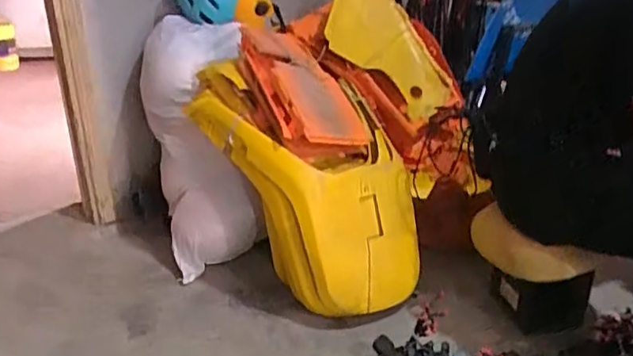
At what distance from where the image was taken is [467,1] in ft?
8.066

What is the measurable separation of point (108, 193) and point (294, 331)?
0.809 meters

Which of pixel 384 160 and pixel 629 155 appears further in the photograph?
pixel 384 160

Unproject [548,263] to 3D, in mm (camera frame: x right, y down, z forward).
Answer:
(515, 190, 1249)

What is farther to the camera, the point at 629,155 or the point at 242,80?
the point at 242,80

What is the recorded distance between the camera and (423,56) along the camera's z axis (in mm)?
1816

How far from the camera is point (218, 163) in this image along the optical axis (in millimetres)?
1518

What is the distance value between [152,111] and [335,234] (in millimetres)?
652

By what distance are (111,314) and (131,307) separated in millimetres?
52

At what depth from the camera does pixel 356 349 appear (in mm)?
1220

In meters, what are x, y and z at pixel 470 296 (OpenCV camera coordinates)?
(0.394, 0.304, 1.443)

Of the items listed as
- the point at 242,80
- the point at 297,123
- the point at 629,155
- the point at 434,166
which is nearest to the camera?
the point at 629,155

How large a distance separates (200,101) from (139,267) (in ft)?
1.541

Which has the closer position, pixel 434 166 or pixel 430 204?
pixel 430 204

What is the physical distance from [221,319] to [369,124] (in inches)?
23.91

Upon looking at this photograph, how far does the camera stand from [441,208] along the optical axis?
1.521 meters

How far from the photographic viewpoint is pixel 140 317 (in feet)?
4.375

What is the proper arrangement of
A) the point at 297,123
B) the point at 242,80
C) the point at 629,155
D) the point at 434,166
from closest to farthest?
the point at 629,155
the point at 297,123
the point at 242,80
the point at 434,166

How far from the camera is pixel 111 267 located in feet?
4.888

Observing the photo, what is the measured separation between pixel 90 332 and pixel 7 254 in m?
0.485

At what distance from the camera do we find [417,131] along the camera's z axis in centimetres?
175.5

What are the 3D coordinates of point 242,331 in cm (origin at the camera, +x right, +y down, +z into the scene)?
(-16.7, 34.6, 126.9)

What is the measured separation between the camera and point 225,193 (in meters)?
1.548
